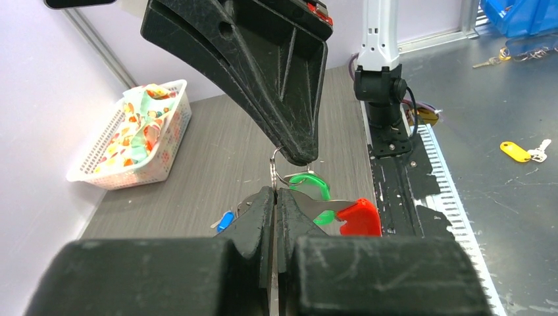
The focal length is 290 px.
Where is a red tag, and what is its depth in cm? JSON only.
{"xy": [361, 215], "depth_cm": 17.1}
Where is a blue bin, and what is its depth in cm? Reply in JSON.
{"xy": [522, 18], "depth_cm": 62.3}
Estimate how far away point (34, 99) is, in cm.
67.8
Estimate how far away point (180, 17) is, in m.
0.154
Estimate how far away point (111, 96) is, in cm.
89.7
